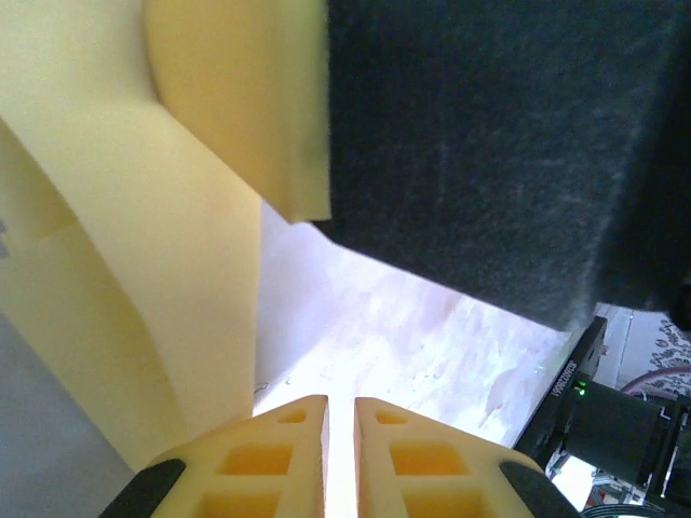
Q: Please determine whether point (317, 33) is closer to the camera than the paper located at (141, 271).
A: Yep
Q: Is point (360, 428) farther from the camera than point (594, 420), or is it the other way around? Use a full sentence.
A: For point (360, 428) versus point (594, 420), the deeper object is point (594, 420).
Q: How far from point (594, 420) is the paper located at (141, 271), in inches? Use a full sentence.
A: Taking depth into account, the paper located at (141, 271) and point (594, 420) are 13.8 in apart.
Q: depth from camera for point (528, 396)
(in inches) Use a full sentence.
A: Point (528, 396) is at a depth of 11.2 in.
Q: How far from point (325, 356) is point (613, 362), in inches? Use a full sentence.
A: Between point (613, 362) and point (325, 356), the distance is 24.4 in.
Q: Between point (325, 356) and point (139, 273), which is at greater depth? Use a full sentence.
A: Ranking point (325, 356) and point (139, 273) by depth, the farther comes out as point (325, 356).
